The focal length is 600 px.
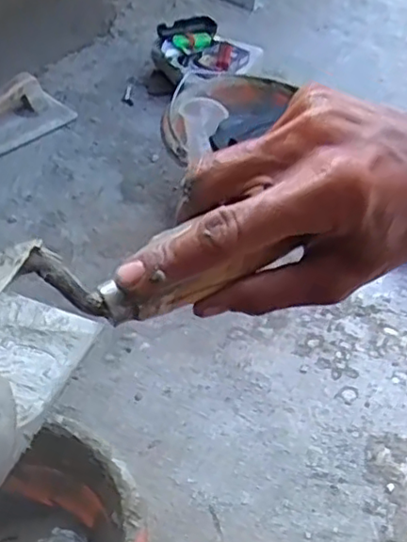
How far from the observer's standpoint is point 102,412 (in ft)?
2.46

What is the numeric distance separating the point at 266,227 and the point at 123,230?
0.78 m

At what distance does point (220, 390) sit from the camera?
0.79m

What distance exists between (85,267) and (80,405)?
0.26 meters

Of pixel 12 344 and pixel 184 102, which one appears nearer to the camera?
pixel 12 344

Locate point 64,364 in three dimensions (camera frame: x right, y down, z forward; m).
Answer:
(-0.079, 0.054, 0.337)

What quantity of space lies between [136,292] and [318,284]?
0.08 meters

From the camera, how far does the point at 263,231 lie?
9.72 inches

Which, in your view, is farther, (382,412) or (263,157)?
(382,412)

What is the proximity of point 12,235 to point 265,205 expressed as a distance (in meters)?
0.81

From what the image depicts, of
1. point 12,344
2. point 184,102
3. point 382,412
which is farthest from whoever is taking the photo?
point 184,102

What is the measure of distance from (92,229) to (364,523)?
0.61 meters

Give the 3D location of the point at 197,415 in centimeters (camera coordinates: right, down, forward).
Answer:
(-0.8, 18.8, 75.8)

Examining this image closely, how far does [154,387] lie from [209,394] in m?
0.07

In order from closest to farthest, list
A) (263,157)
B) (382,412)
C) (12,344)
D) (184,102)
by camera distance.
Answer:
1. (263,157)
2. (12,344)
3. (382,412)
4. (184,102)

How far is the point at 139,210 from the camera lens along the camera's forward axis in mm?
1047

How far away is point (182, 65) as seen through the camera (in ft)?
3.96

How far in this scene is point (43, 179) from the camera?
1073 mm

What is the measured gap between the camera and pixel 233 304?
11.25 inches

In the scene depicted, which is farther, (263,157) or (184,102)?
(184,102)

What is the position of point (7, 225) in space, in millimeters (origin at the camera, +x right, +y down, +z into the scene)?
(-319, -68, 997)

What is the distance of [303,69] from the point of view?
54.53 inches

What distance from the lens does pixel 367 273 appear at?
281 mm
